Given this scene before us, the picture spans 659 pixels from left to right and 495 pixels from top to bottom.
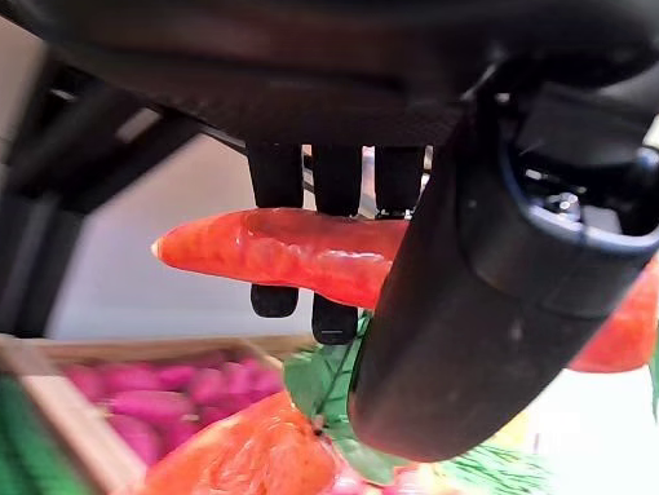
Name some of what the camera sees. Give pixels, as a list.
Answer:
- carrot (275, 255)

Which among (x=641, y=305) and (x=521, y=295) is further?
(x=641, y=305)

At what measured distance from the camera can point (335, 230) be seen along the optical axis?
11.7cm

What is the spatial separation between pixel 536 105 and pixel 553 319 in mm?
32

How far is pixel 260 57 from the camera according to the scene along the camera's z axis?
0.05 m

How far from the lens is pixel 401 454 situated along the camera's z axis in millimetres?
91

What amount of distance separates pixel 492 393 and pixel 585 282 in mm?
29

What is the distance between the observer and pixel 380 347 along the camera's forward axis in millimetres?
76

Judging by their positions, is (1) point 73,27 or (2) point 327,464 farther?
(2) point 327,464

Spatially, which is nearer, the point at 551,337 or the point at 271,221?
the point at 551,337

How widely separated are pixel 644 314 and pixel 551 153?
5.9 centimetres

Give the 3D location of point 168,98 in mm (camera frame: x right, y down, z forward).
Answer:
(-26, -24, 67)

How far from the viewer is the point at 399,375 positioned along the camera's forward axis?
0.07 metres

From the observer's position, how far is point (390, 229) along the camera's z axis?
0.12 metres

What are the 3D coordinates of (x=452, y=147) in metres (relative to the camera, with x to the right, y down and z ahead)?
(0.019, -0.015, 0.059)

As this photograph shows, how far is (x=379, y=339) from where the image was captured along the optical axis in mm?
76

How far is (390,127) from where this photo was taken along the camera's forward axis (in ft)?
0.24

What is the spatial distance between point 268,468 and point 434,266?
119 mm
